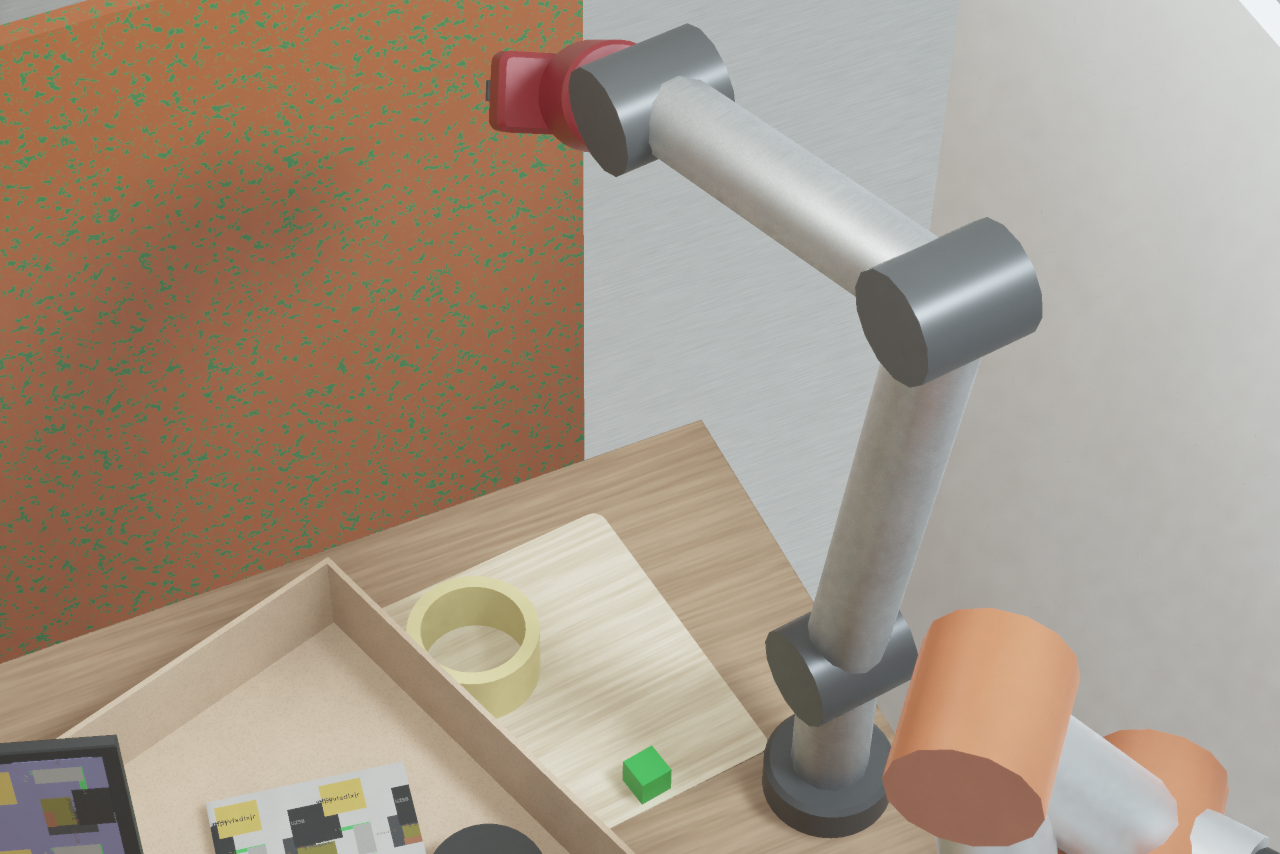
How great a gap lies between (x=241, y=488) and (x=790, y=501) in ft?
2.724

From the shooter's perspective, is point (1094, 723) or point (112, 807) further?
point (1094, 723)

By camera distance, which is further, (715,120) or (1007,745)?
(715,120)

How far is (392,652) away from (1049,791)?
2.039ft

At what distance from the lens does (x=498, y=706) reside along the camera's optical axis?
2.087m

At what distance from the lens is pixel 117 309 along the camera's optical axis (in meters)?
2.280

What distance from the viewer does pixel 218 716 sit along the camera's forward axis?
82.46 inches

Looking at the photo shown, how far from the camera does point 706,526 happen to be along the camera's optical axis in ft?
7.266

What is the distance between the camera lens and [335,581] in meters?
2.100

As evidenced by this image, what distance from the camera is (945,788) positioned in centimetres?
161.8

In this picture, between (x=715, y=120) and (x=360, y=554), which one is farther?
(x=360, y=554)

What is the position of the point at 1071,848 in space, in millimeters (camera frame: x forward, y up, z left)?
(1746, -254, -260)

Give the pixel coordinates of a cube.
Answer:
(647, 774)

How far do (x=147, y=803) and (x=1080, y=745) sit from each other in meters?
0.709

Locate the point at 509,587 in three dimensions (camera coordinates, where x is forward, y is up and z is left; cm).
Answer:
(211.4, -11.7, 9.5)

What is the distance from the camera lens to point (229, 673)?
6.861 ft

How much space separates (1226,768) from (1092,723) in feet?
0.686

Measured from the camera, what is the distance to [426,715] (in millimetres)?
2097
